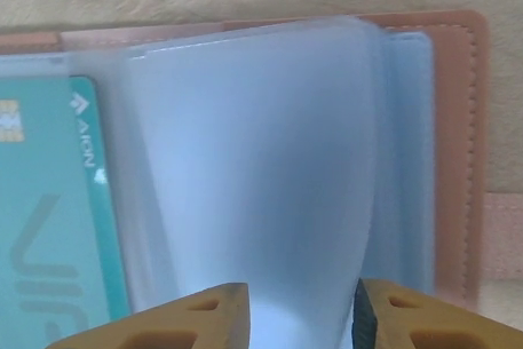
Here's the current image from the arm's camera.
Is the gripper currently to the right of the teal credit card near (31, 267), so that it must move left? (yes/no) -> Yes
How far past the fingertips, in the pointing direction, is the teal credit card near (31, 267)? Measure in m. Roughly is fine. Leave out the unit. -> 0.03
